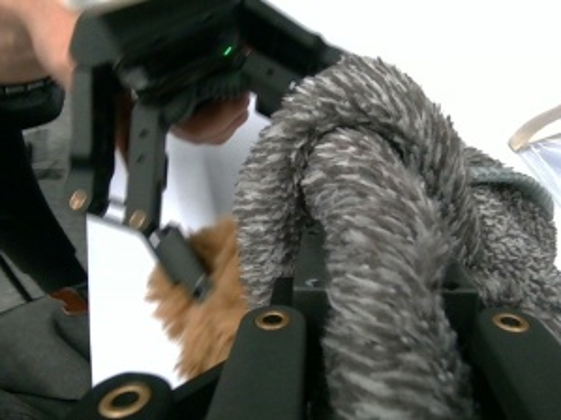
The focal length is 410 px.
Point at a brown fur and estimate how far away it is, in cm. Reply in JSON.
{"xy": [201, 323], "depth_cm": 15.3}
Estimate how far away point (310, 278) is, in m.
0.08
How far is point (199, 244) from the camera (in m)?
0.17
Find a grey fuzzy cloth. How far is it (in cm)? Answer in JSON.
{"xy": [363, 164], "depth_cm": 8.4}
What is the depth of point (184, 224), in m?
0.28
